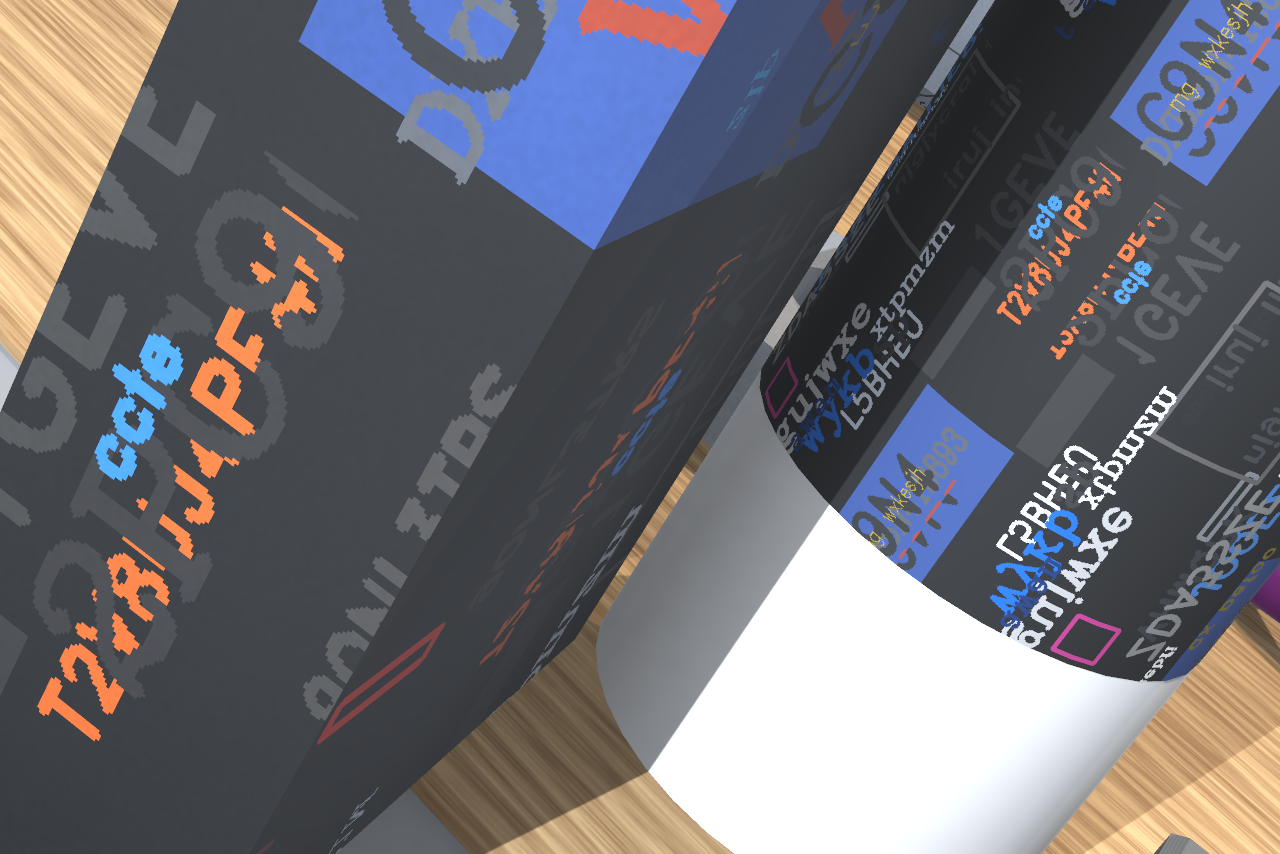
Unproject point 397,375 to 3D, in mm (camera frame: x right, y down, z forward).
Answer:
(-17, -4, 135)

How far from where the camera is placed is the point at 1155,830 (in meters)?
0.271

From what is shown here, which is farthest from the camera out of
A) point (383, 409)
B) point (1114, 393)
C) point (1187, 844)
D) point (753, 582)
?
point (1187, 844)

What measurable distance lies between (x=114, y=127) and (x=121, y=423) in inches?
6.06

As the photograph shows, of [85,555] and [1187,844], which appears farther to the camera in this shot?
[1187,844]

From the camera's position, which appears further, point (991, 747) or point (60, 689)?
point (991, 747)

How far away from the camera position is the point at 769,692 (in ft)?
0.695

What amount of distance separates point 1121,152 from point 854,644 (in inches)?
2.28

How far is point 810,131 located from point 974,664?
2.57 inches

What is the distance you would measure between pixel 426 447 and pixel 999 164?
8.0cm

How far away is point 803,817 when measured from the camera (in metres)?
0.214

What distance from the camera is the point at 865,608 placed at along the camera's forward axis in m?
0.204

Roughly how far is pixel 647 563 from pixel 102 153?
4.15 inches

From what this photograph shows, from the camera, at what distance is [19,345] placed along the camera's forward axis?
0.229 metres

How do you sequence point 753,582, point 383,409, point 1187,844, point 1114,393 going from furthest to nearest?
point 1187,844 > point 753,582 > point 1114,393 > point 383,409

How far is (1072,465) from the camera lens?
193mm

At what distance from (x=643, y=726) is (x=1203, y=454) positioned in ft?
0.232

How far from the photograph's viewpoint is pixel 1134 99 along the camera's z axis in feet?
0.599

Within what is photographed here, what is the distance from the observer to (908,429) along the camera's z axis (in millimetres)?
199

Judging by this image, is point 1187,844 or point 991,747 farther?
point 1187,844

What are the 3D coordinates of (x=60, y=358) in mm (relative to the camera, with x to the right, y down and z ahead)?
(-43, -5, 146)

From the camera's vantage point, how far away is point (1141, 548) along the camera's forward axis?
0.196 meters

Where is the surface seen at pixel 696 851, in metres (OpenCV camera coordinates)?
(0.006, 0.046, 0.215)
